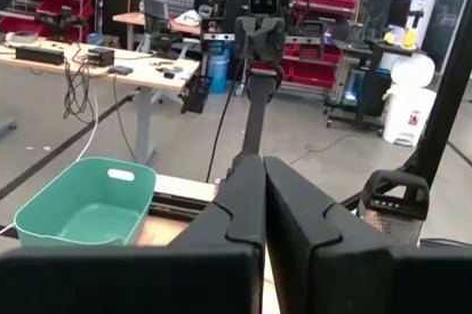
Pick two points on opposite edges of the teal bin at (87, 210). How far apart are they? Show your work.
Real size: about 25.6 cm
Edge pixels: (27, 202), (151, 200)
Size in the image = sqrt((151 - 27)^2 + (202 - 200)^2) = 124 px
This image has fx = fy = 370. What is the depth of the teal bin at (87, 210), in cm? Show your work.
Depth = focal length * real size / size in the image = 370 * 25.6 / 124 = 76.4 cm
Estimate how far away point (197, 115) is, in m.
3.85
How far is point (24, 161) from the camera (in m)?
2.59
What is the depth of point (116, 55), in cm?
248.5
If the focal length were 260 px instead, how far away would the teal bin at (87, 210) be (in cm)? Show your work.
Depth = focal length * real size / size in the image = 260 * 25.6 / 124 = 53.7 cm
